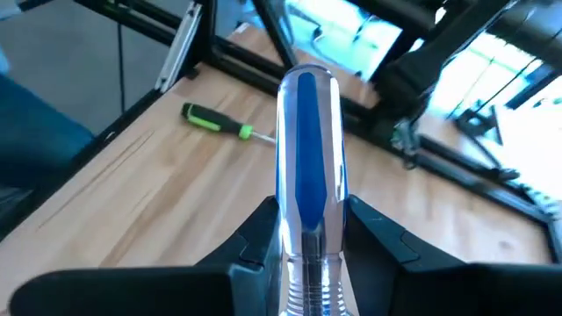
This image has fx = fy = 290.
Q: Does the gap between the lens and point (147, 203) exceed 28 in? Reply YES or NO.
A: NO
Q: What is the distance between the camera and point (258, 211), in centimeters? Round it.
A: 9 cm
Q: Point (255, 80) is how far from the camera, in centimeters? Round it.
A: 53 cm
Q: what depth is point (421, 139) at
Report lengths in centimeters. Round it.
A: 56 cm
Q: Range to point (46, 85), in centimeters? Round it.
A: 126 cm
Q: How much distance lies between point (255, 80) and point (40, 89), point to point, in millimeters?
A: 1257 mm
